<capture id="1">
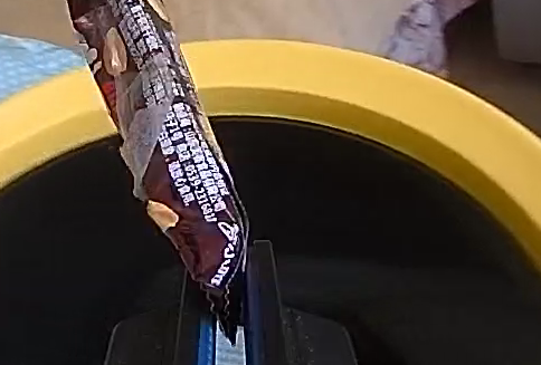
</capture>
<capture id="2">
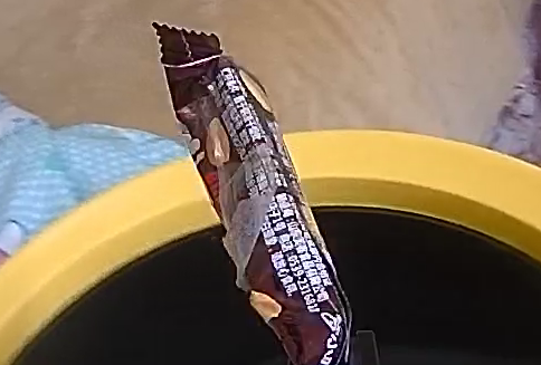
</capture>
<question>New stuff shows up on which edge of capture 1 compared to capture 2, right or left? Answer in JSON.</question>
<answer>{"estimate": "right"}</answer>
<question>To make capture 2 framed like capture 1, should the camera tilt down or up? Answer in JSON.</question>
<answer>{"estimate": "down"}</answer>
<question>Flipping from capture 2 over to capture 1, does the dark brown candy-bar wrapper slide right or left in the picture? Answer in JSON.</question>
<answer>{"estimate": "left"}</answer>
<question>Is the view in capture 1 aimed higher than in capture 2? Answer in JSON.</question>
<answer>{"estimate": "no"}</answer>
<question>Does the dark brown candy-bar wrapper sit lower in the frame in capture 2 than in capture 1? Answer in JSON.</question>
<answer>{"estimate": "yes"}</answer>
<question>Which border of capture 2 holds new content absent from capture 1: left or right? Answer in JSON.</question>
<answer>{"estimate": "left"}</answer>
